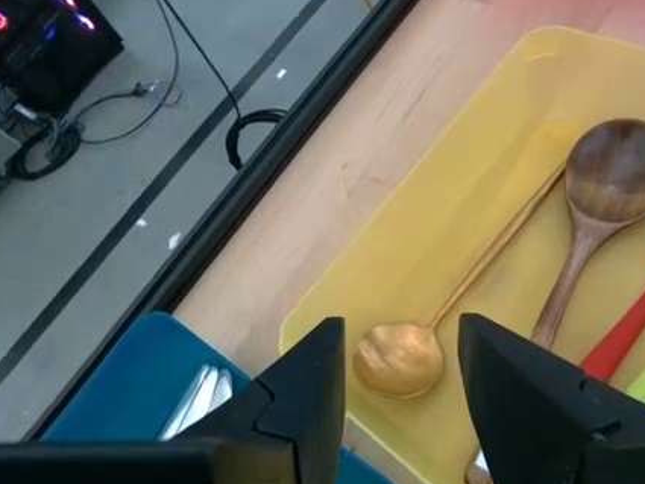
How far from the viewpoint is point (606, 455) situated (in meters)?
0.052

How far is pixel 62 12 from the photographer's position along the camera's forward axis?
6.925ft

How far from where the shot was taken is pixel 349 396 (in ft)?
0.944

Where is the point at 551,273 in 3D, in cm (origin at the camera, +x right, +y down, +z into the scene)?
(13.7, 1.9, 28.5)

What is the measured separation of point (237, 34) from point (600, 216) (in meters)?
2.054

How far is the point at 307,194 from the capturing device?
379 mm

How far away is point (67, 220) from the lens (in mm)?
1850

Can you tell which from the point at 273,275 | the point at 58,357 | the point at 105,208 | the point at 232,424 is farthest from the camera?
the point at 105,208

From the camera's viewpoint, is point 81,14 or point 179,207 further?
point 81,14

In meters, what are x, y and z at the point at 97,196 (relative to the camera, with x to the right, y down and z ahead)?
(-0.825, -0.167, 1.857)

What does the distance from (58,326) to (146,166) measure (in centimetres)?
63.0

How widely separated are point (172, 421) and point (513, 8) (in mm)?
415

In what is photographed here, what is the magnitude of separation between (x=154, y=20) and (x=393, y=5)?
2.266 metres

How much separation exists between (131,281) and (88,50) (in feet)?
4.080

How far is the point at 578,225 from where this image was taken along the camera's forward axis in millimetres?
278

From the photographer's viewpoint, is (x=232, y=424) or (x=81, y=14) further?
(x=81, y=14)

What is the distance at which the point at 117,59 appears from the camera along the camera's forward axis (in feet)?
7.496

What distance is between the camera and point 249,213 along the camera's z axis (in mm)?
389

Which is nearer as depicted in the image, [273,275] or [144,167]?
[273,275]

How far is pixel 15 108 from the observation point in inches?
84.22

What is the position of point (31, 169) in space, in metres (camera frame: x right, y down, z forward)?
(-1.193, -0.299, 2.079)

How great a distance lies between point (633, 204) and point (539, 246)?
0.186 ft

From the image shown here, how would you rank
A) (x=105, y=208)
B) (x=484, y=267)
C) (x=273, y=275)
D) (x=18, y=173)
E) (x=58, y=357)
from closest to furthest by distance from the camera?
(x=484, y=267) → (x=273, y=275) → (x=58, y=357) → (x=105, y=208) → (x=18, y=173)
